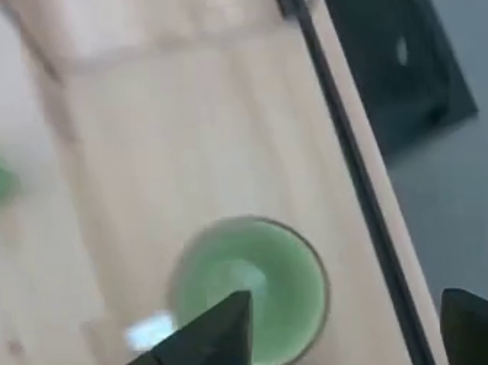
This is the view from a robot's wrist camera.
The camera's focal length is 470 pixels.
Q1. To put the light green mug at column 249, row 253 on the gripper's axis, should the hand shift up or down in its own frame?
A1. down

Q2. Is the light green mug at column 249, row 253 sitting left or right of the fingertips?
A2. left

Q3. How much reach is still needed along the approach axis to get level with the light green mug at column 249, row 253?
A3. 15.8 centimetres

